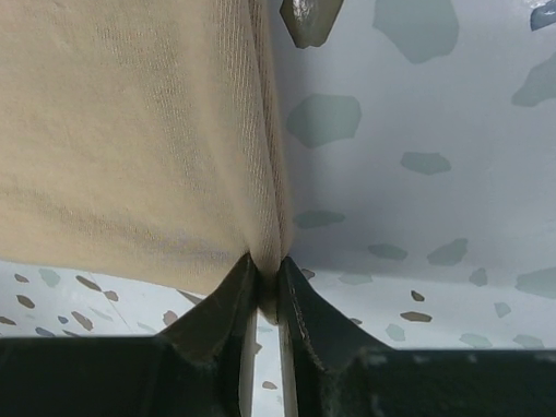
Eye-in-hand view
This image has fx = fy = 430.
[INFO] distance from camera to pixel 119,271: 7.4 in
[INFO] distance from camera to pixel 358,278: 5.7 in
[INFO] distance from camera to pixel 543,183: 4.0 in
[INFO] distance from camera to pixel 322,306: 3.8 in
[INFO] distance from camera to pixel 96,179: 5.9 in
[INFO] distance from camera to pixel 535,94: 3.4 in
